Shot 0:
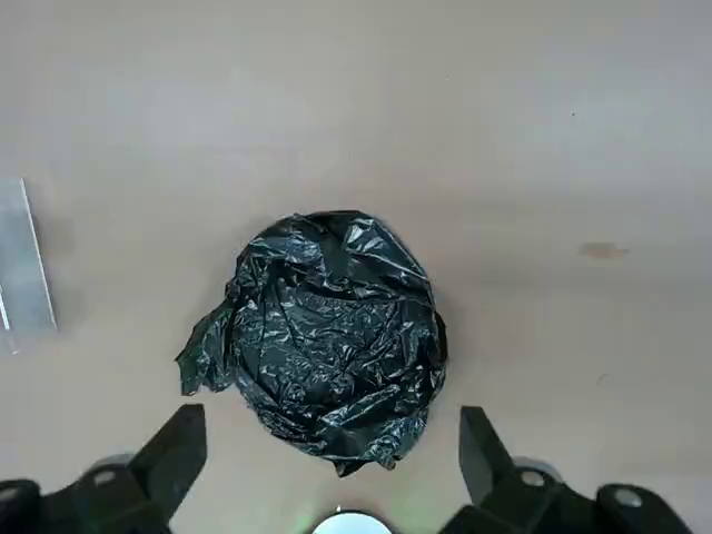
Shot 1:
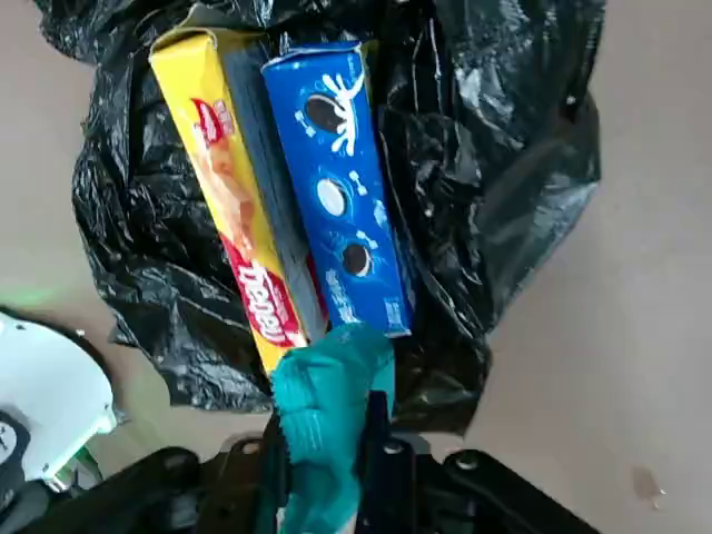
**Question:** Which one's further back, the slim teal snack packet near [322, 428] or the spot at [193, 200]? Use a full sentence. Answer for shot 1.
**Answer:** Comparing the slim teal snack packet near [322, 428] with the spot at [193, 200], the object at greater depth is the spot at [193, 200].

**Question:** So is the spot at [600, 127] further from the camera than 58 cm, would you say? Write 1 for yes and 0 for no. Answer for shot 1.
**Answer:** 0

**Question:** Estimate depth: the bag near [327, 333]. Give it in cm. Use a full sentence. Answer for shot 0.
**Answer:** The bag near [327, 333] is at a depth of 64.2 cm.

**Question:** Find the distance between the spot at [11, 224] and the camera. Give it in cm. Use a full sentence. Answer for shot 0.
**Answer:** The image puts the spot at [11, 224] at a depth of 60.0 cm.

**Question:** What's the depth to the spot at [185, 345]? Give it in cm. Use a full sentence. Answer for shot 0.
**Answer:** Along the camera's viewing axis, the spot at [185, 345] is 65.6 cm out.

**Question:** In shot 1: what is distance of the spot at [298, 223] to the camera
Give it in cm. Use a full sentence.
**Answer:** The camera sees the spot at [298, 223] at a depth of 26.5 cm.

